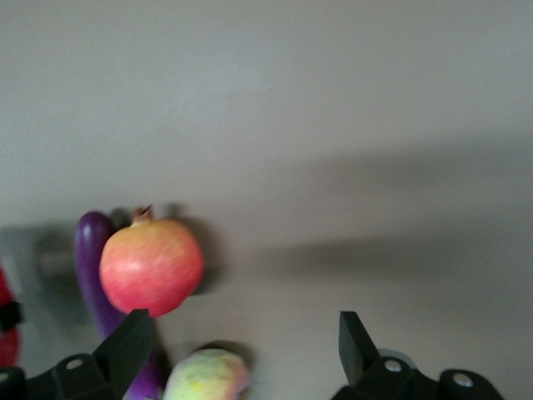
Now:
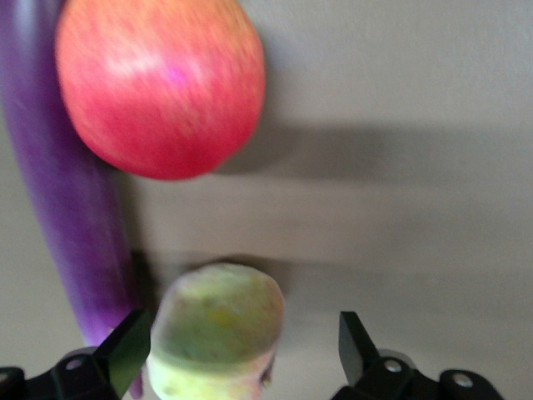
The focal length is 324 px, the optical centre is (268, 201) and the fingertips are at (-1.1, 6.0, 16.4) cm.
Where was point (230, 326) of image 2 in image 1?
[201, 389]
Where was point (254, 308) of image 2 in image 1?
[216, 378]
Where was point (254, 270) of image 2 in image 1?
[223, 351]
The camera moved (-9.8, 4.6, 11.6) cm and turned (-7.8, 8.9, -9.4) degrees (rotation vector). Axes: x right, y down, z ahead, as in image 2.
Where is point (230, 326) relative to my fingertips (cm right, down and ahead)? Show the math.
In image 1: (201, 389)
Lens distortion: small
Corrected for the turn = (201, 389) rotated by (7.8, -8.9, 9.4) degrees = (126, 325)
Parallax in x = 126 - 230 = -104 px
Pixels from centre = 126 - 268 = -142 px
Depth = (focal length · move right - pixels from centre · move ahead) / parallax = (324 · (-9.8) - (-142) · 11.6) / (-104) = (-3175.2 - (-1647.2)) / (-104) = -1528 / (-104) = 14.7 cm
Right of the camera = (x - centre x) · depth / focal length = (230 - 268) · 14.7 / 324 = -1.7 cm
Down from the camera = (y - centre y) · depth / focal length = (326 - 201) · 14.7 / 324 = 5.7 cm
Offset = (right, down, depth) - fingertips = (-1.7, 5.7, 14.7) - (-1.1, 6.0, 16.4) = (-0.6, -0.3, -1.7) cm
Between the fingers? yes
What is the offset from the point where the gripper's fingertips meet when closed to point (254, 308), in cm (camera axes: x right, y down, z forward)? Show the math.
In image 1: (216, 378)
Lens distortion: small
Corrected for the turn = (216, 378) rotated by (7.8, -8.9, 9.4) degrees = (143, 316)
Parallax in x = 143 - 254 = -111 px
Pixels from centre = 143 - 268 = -125 px
Depth = (focal length · move right - pixels from centre · move ahead) / parallax = (324 · (-9.8) - (-125) · 11.6) / (-111) = (-3175.2 - (-1450)) / (-111) = -1725.2 / (-111) = 15.5 cm
Right of the camera = (x - centre x) · depth / focal length = (254 - 268) · 15.5 / 324 = -0.7 cm
Down from the camera = (y - centre y) · depth / focal length = (308 - 201) · 15.5 / 324 = 5.1 cm
Offset = (right, down, depth) - fingertips = (-0.7, 5.1, 15.5) - (-1.1, 6.0, 16.4) = (0.4, -0.9, -0.9) cm
Between the fingers? yes
